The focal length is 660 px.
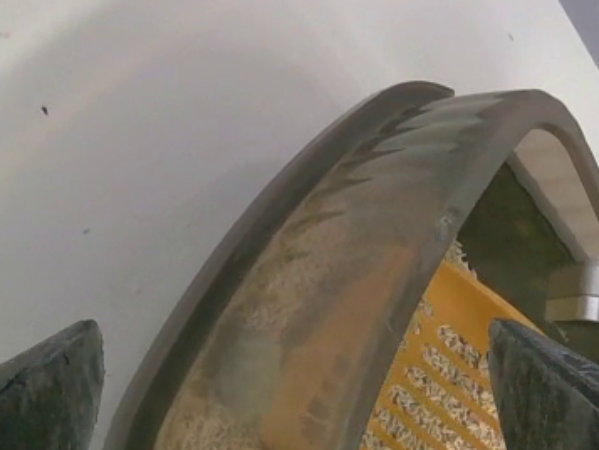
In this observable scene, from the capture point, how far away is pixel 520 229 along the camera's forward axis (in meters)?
0.327

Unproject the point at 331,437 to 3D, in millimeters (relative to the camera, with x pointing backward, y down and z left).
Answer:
(-148, 49, -7)

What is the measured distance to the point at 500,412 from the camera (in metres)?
0.138

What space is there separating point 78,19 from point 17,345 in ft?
0.419

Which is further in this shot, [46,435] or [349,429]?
[349,429]

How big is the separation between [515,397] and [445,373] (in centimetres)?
13.7

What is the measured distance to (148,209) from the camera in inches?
10.18

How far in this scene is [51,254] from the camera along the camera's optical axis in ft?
0.755

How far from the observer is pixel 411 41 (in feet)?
1.295

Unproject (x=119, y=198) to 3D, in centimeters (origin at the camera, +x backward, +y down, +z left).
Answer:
(-25.2, -1.0, 6.9)

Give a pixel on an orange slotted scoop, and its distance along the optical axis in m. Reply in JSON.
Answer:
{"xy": [442, 439], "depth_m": 0.250}

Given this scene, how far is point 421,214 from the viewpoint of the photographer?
0.626ft

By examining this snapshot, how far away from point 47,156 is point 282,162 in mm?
109

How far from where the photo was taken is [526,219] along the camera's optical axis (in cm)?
32.2

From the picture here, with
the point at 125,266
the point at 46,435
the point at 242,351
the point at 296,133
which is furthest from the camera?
the point at 296,133

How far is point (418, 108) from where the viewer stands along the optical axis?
260mm

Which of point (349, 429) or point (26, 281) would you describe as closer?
point (349, 429)

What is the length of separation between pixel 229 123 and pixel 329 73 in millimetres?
76
